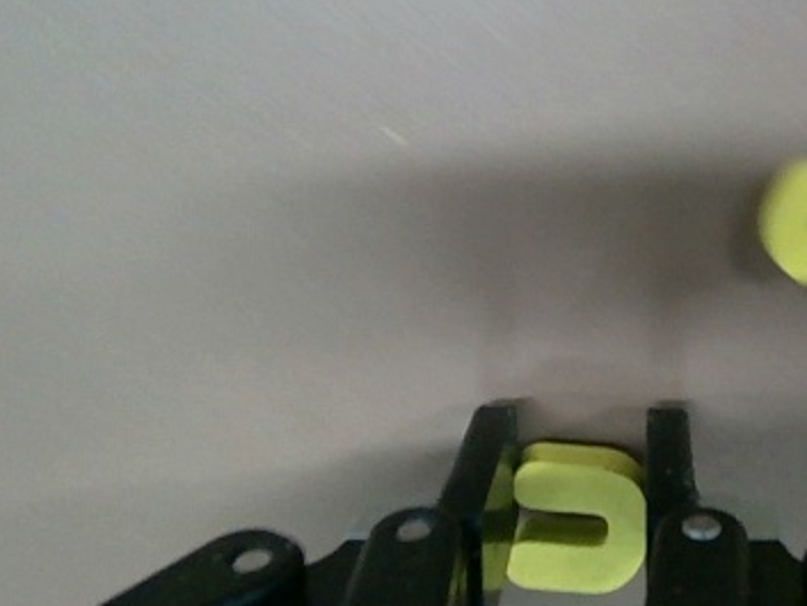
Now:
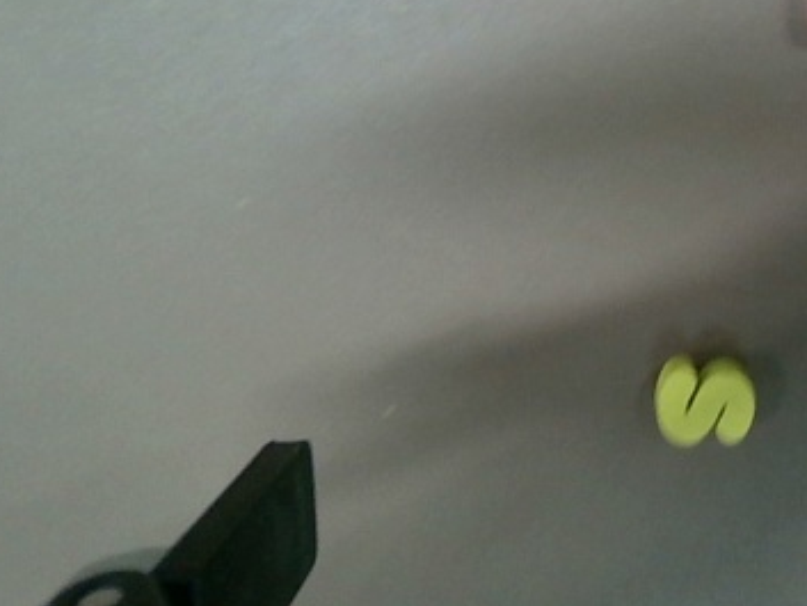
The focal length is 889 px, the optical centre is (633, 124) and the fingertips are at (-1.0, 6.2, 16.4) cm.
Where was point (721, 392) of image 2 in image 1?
out of view
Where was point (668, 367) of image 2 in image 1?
[792, 163]
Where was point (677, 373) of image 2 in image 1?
[803, 173]
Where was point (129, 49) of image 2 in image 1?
out of view
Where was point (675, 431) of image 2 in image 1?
[787, 252]
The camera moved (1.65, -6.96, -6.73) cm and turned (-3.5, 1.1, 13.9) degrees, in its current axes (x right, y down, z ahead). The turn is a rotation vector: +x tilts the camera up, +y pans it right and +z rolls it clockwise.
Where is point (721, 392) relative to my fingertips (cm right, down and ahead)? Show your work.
Match in image 1: out of view, so can't triangulate
Depth by eye ≈ 22.0 cm
Right of the camera = (x − centre x) × depth / focal length = (721 − 633) × 22.0 / 889 = 2.2 cm
Down from the camera = (y − centre y) × depth / focal length = (392 − 124) × 22.0 / 889 = 6.6 cm
Offset = (right, down, depth) − fingertips = (2.2, 6.6, 22.0) − (-1.0, 6.2, 16.4) = (3.2, 0.4, 5.6) cm
Would closing now pinch that exact spot? no
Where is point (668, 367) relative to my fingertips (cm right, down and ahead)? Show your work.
Match in image 1: (792, 163)
Lens distortion: small
Corrected for the turn = (792, 163) rotated by (3.5, -1.1, -13.9) degrees = (773, 72)
Shift in y = 72 − 367 = -295 px
Pixels from centre = 72 − 124 = -52 px
Depth = (focal length × move down − pixels from centre × move ahead) / shift = (889 × (-6.96) − (-52) × (-6.73)) / (-295) = (-6187.44 − 349.96) / (-295) = -6537.4 / (-295) = 22.2 cm
Right of the camera = (x − centre x) × depth / focal length = (668 − 633) × 22.2 / 889 = 0.9 cm
Down from the camera = (y − centre y) × depth / focal length = (367 − 124) × 22.2 / 889 = 6.1 cm
Offset = (right, down, depth) − fingertips = (0.9, 6.1, 22.2) − (-1.0, 6.2, 16.4) = (1.9, -0.1, 5.8) cm
Would closing now pinch that exact spot? no
